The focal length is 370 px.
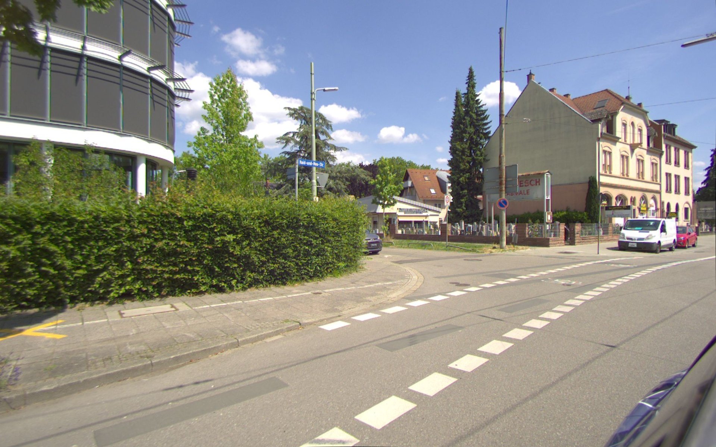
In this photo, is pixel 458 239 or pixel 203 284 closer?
pixel 203 284

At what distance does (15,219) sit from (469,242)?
22480 millimetres

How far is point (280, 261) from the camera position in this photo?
8.52 metres

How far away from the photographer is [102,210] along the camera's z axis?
6.71 metres

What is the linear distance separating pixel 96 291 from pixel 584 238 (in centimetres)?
2736

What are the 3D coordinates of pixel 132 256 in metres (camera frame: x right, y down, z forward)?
(-4.03, 0.65, 6.78)

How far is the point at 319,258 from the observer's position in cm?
937

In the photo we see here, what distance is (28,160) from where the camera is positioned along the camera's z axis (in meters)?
9.33

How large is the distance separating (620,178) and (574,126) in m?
6.77

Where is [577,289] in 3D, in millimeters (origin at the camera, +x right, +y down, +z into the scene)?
(4942, 1493, 8162)

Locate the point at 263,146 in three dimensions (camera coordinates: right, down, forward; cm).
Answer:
(-485, -379, 1992)

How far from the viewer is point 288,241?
869cm

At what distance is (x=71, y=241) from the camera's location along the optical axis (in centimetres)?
618

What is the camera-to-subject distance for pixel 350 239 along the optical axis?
10791mm

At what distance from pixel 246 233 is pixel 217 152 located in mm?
11560

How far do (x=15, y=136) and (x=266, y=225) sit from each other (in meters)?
9.88

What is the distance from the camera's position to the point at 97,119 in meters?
13.2

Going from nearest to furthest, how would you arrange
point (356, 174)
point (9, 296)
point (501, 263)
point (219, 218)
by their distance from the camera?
point (9, 296), point (219, 218), point (501, 263), point (356, 174)

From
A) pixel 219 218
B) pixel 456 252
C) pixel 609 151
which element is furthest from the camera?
pixel 609 151

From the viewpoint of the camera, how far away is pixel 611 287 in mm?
8451

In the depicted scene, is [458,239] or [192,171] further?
[458,239]

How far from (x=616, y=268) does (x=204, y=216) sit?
1257 centimetres
